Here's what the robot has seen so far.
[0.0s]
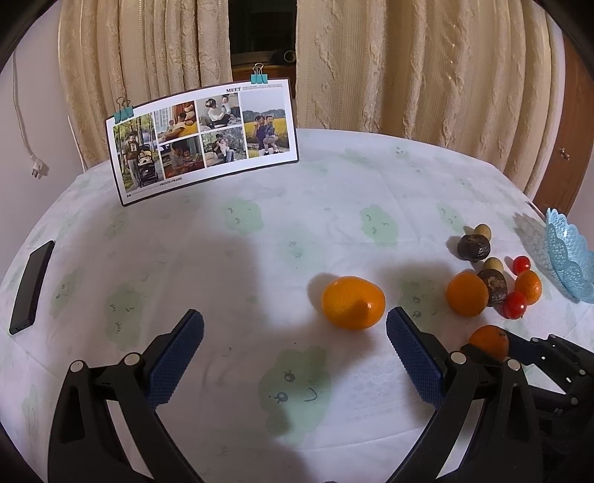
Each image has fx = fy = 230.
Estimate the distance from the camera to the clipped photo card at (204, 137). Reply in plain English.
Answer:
From the viewpoint of this photo, the clipped photo card at (204, 137) is 11.3 inches away.
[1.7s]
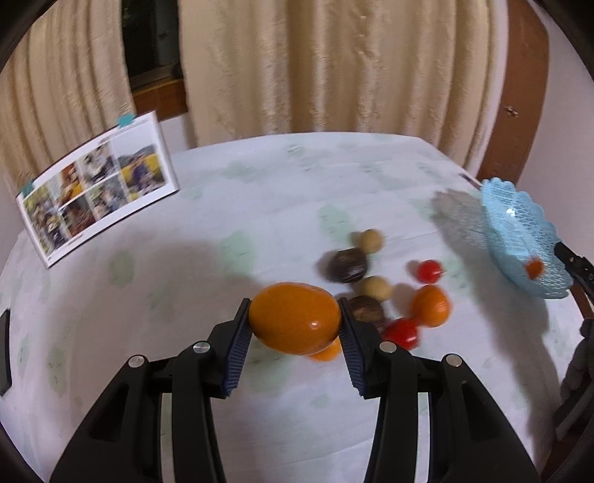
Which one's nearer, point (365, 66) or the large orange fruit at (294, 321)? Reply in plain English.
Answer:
Depth-wise, of point (365, 66) and the large orange fruit at (294, 321), the nearer is the large orange fruit at (294, 321).
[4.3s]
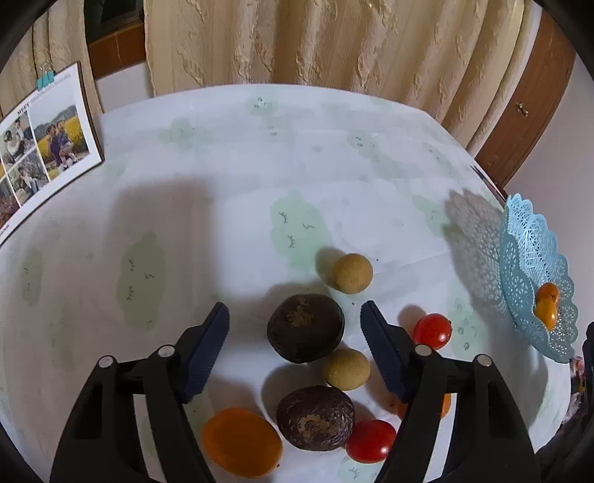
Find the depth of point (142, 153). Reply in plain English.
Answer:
From the look of it, point (142, 153) is 7.9 inches from the camera.
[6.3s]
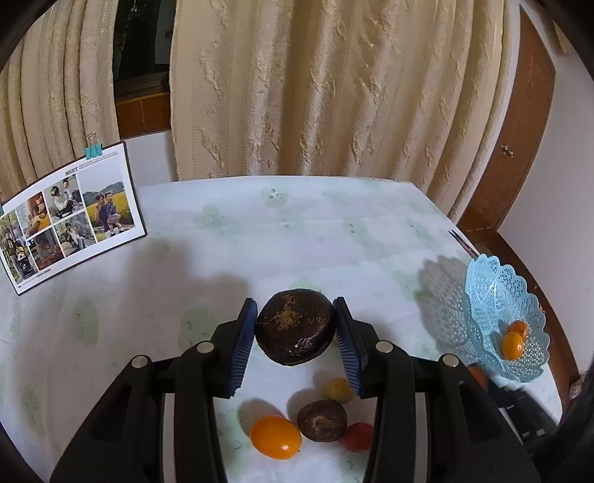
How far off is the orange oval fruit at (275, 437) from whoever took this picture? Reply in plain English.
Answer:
The camera sees the orange oval fruit at (275, 437) at a depth of 4.8 inches.
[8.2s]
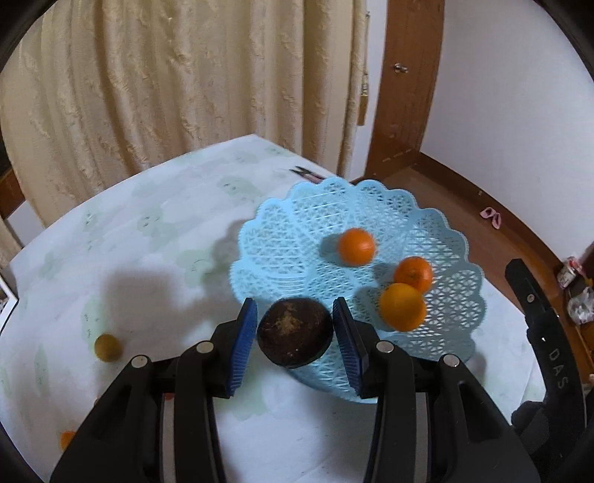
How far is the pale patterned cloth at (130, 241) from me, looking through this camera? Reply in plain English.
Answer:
The range from the camera to the pale patterned cloth at (130, 241) is 9.6 inches.
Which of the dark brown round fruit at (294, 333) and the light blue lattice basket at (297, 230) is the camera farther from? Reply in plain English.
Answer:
Ranking the dark brown round fruit at (294, 333) and the light blue lattice basket at (297, 230) by depth, the farther comes out as the light blue lattice basket.
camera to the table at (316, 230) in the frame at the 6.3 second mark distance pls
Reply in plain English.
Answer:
The range from the camera to the table at (316, 230) in the frame at the 6.3 second mark is 13.4 inches.
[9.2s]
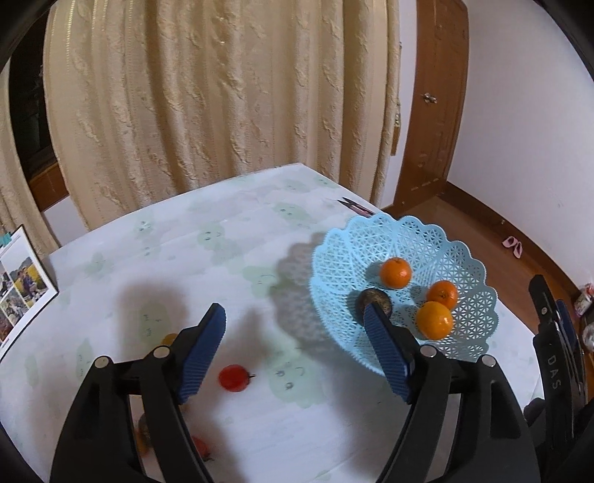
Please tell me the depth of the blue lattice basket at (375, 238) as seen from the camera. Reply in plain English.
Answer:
The blue lattice basket at (375, 238) is at a depth of 11.1 inches.
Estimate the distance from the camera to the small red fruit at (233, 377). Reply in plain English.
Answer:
The range from the camera to the small red fruit at (233, 377) is 6.5 inches.
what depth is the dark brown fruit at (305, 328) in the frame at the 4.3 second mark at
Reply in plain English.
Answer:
From the lens, the dark brown fruit at (305, 328) in the frame at the 4.3 second mark is about 4.3 inches away.
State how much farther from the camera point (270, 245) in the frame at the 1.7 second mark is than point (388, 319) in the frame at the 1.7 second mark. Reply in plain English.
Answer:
The depth gap between point (388, 319) in the frame at the 1.7 second mark and the farther point (270, 245) in the frame at the 1.7 second mark is 2.5 inches.
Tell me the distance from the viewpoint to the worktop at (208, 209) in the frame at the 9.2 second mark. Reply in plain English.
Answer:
Looking through the camera, the worktop at (208, 209) in the frame at the 9.2 second mark is about 15.5 inches away.
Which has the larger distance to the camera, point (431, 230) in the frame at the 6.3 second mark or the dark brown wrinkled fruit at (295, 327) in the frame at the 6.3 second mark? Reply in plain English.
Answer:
For point (431, 230) in the frame at the 6.3 second mark versus the dark brown wrinkled fruit at (295, 327) in the frame at the 6.3 second mark, the deeper object is point (431, 230) in the frame at the 6.3 second mark.
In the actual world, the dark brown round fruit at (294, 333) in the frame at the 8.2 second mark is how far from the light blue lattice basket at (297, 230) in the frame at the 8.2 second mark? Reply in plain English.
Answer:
Taking depth into account, the dark brown round fruit at (294, 333) in the frame at the 8.2 second mark and the light blue lattice basket at (297, 230) in the frame at the 8.2 second mark are 5.5 inches apart.
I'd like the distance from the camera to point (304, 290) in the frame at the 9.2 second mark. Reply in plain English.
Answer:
Point (304, 290) in the frame at the 9.2 second mark appears at a camera distance of 10.3 inches.
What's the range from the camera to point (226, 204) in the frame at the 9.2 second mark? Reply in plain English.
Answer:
The range from the camera to point (226, 204) in the frame at the 9.2 second mark is 15.8 inches.
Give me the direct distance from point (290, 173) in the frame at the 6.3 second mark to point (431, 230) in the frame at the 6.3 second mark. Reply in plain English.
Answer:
A string stretched from point (290, 173) in the frame at the 6.3 second mark to point (431, 230) in the frame at the 6.3 second mark would measure 16.7 inches.
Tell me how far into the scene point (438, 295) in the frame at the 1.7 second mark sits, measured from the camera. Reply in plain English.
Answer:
Along the camera's viewing axis, point (438, 295) in the frame at the 1.7 second mark is 6.4 inches out.
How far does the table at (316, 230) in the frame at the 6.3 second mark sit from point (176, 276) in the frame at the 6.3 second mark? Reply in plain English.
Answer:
The direct distance between point (176, 276) in the frame at the 6.3 second mark and the table at (316, 230) in the frame at the 6.3 second mark works out to 8.1 inches.
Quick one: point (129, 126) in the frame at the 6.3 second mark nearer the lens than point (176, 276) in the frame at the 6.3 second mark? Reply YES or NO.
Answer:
NO
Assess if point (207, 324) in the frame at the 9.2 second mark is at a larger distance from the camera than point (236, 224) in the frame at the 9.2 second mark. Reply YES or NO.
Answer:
NO
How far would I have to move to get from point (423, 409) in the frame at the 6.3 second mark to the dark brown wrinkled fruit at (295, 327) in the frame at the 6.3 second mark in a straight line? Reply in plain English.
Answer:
The distance of point (423, 409) in the frame at the 6.3 second mark from the dark brown wrinkled fruit at (295, 327) in the frame at the 6.3 second mark is about 7.6 inches.
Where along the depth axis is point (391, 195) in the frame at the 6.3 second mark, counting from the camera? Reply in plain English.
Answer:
The camera is separated from point (391, 195) in the frame at the 6.3 second mark by 18.2 inches.
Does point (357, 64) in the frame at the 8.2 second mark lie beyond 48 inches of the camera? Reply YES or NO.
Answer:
NO
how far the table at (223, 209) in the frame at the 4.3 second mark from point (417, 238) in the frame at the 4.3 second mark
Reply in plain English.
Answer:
Straight-line distance, the table at (223, 209) in the frame at the 4.3 second mark to point (417, 238) in the frame at the 4.3 second mark: 6.7 inches.
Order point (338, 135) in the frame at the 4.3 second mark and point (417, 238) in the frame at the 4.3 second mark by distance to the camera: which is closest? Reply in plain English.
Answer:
Of point (338, 135) in the frame at the 4.3 second mark and point (417, 238) in the frame at the 4.3 second mark, the camera is closer to point (417, 238) in the frame at the 4.3 second mark.
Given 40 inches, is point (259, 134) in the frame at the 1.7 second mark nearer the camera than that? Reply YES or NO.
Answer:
YES
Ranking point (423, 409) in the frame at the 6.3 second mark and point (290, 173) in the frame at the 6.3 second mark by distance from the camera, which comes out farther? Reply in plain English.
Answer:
Of the two, point (423, 409) in the frame at the 6.3 second mark and point (290, 173) in the frame at the 6.3 second mark, the farther is point (290, 173) in the frame at the 6.3 second mark.
